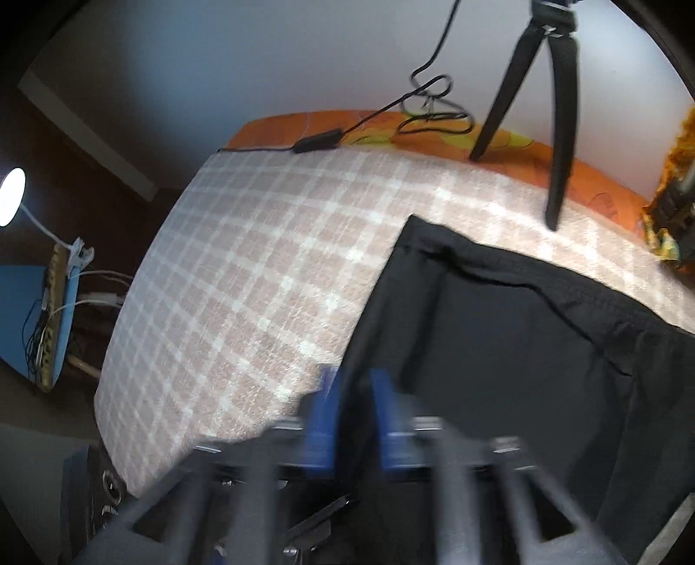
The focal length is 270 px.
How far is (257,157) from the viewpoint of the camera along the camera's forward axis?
0.319 metres

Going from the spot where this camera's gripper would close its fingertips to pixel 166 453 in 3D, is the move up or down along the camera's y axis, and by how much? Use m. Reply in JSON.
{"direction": "down", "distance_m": 0.141}

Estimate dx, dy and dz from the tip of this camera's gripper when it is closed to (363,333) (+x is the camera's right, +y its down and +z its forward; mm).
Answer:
(9, -13, 56)

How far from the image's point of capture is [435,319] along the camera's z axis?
0.176 m

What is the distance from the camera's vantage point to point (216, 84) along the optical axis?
0.314 m

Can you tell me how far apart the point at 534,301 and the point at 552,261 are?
0.058m

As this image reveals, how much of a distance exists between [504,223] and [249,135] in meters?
0.392

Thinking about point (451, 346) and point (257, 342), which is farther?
point (257, 342)

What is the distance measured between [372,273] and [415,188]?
0.091 meters

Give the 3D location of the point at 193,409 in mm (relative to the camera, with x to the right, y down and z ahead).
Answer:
(-162, 116, 230)

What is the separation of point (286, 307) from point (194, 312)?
125 mm

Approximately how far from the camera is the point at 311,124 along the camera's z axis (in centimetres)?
31.5

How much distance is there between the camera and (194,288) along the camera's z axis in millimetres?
282

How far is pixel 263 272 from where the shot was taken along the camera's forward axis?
0.255 meters

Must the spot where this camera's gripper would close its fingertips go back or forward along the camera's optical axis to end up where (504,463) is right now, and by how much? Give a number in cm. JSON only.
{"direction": "back", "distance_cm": 7.6}

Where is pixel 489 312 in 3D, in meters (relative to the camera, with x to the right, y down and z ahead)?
(0.092, 0.009, 0.159)

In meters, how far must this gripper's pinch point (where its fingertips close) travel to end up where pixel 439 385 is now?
0.064

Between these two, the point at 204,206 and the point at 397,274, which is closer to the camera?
the point at 397,274

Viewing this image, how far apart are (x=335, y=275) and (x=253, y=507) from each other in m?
0.199

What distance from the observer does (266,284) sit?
0.249m

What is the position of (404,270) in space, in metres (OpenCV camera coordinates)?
(0.042, -0.021, 0.199)

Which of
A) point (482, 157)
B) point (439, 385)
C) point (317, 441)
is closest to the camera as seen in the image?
point (317, 441)

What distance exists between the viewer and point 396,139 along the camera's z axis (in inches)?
10.25

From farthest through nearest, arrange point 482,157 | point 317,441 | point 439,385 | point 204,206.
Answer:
point 204,206 > point 482,157 > point 439,385 > point 317,441

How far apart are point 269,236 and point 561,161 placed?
278 mm

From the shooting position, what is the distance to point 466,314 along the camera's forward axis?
0.167 m

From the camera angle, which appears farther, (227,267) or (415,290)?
(227,267)
